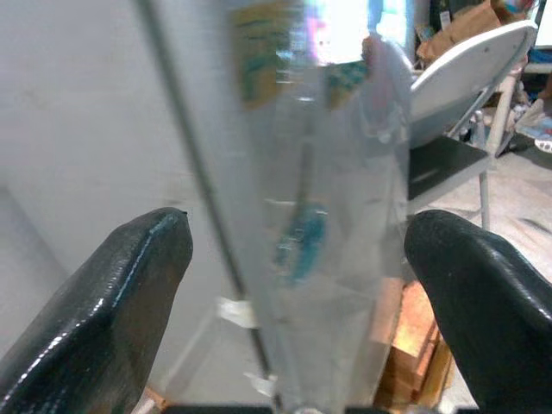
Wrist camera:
Distance, pixel 288,324 to pixel 183,250? In centimeters, please. Tell me briefly. Roughly 23.1 cm.
Distance, pixel 225,109 to pixel 404,325? In centimeters, please. Tell me briefly. Roughly 73.3 cm.
Distance, pixel 259,320 to pixel 454,279? In centimeters, please. Tell me briefly. Roughly 24.0 cm.
